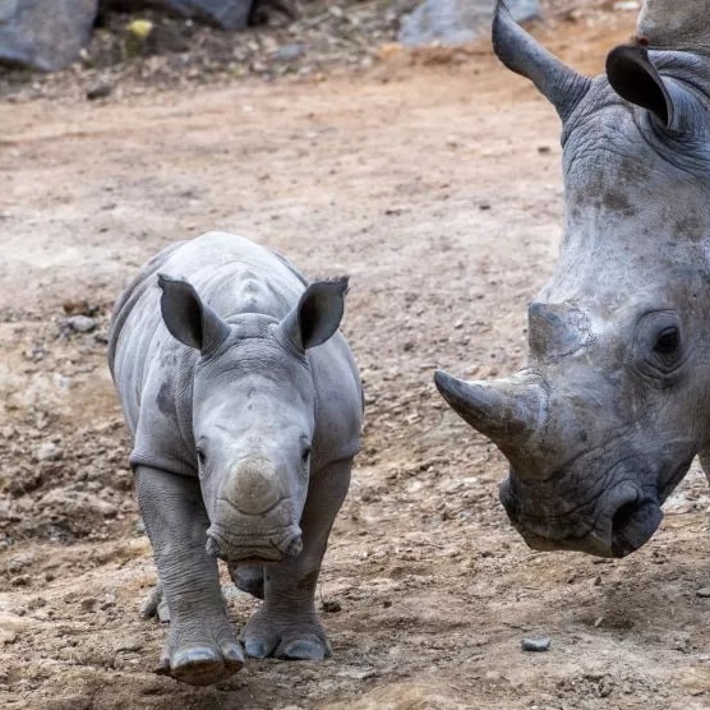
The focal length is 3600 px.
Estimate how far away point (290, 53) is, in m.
34.719
